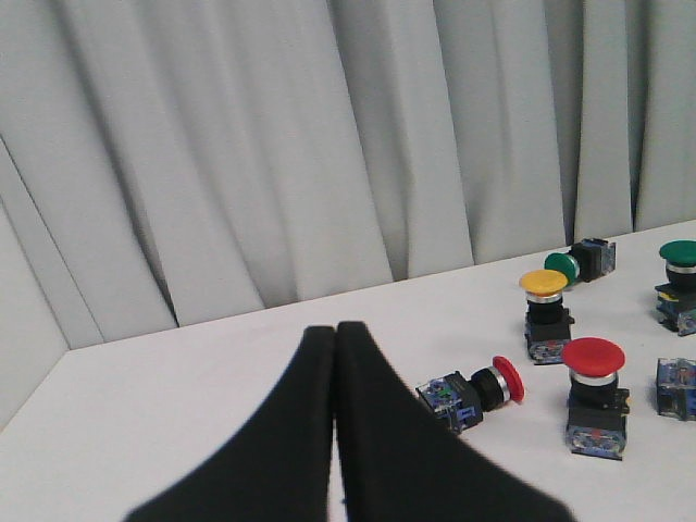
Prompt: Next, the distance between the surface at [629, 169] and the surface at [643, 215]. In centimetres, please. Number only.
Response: 7.1

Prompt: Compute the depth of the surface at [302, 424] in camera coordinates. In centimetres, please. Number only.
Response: 7.9

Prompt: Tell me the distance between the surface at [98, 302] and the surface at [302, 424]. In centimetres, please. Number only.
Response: 65.1

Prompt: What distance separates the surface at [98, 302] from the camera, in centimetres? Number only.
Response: 65.6

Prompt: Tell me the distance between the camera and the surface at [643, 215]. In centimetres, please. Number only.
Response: 66.7

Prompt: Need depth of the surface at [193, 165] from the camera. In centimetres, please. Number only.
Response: 59.9

